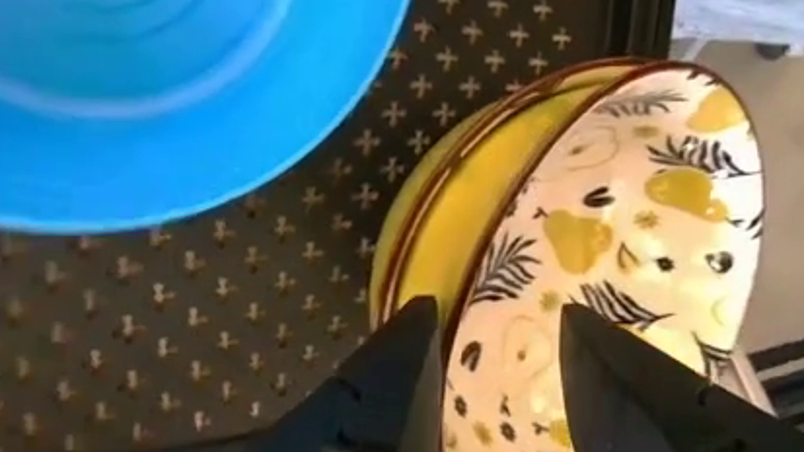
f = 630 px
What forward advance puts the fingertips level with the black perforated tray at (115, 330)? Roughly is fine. 0.05m forward.
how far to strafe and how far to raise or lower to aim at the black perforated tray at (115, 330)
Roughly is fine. 0.10m left and 0.03m down, then it's aligned.
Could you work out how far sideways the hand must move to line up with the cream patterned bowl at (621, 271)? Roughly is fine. It's 0.04m right.
